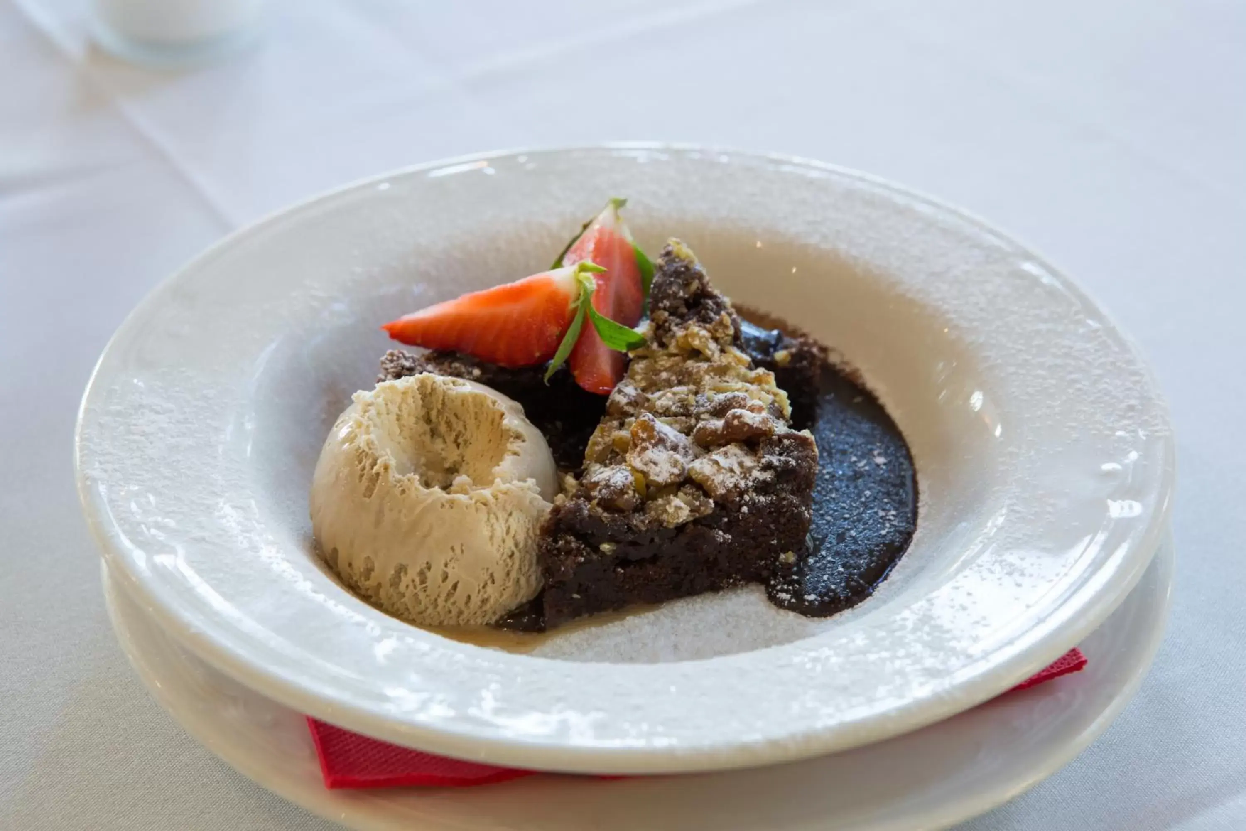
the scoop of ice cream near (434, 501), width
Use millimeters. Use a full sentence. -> A grasp on the scoop of ice cream near (434, 501) requires a jaw opening of about 55 mm.
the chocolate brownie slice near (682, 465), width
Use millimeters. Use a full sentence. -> A grasp on the chocolate brownie slice near (682, 465) requires a jaw opening of about 52 mm.
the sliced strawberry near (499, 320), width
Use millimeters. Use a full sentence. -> A grasp on the sliced strawberry near (499, 320) requires a jaw opening of about 19 mm.
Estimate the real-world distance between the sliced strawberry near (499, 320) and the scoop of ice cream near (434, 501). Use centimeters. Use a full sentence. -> From the sliced strawberry near (499, 320) to the scoop of ice cream near (434, 501) it is 6.2 cm.
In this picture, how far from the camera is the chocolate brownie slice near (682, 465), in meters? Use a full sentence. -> The z-distance from the camera to the chocolate brownie slice near (682, 465) is 0.384 m.
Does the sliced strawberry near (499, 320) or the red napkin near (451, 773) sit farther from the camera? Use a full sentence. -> Comparing how far the sliced strawberry near (499, 320) and the red napkin near (451, 773) are from the camera, the farther is the sliced strawberry.
